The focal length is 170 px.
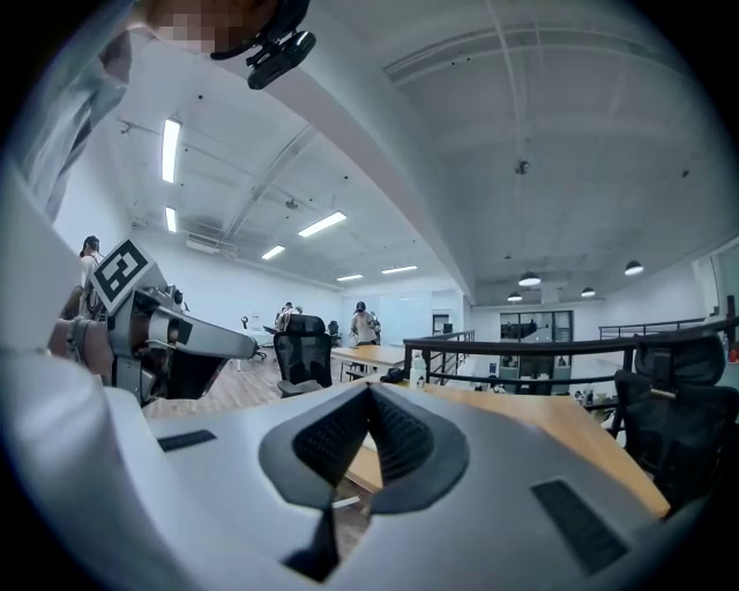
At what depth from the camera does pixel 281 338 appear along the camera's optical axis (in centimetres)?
115.7

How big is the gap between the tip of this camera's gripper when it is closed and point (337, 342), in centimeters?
642.7

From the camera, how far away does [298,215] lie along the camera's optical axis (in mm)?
3719

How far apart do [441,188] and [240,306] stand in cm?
580.9

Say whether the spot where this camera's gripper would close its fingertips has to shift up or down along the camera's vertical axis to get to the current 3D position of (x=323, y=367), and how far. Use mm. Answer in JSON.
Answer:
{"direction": "down", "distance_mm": 561}

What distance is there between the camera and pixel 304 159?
7.499ft

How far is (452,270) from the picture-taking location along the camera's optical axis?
3.16 m

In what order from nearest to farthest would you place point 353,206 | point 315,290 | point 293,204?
point 293,204 → point 353,206 → point 315,290

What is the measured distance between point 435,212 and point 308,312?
18.410 ft

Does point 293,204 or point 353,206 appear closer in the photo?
point 293,204

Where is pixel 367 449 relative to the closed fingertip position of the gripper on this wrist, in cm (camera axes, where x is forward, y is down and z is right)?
(27.9, 37.8, -0.5)

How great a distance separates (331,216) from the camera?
2.69 m

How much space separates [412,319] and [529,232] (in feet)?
13.38

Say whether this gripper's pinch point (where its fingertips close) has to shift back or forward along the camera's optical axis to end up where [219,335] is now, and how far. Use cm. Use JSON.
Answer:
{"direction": "forward", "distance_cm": 2.4}

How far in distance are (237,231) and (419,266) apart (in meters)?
5.72

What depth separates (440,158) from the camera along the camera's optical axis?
2.07 m

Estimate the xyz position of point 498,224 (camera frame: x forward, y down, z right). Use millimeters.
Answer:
(3176, -1541, 2783)

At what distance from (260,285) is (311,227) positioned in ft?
11.00

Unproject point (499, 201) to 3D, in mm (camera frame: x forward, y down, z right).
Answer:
(2571, -1732, 2371)

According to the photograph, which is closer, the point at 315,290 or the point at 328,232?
the point at 328,232

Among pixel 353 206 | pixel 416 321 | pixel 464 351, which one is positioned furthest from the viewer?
pixel 416 321

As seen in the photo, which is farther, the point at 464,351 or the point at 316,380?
the point at 316,380

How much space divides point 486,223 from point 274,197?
179.71 inches

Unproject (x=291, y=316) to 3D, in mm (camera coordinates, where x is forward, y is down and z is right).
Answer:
(1292, 179, -636)

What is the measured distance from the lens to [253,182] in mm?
2420

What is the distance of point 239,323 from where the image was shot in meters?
4.24

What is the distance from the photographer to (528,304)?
480.3cm
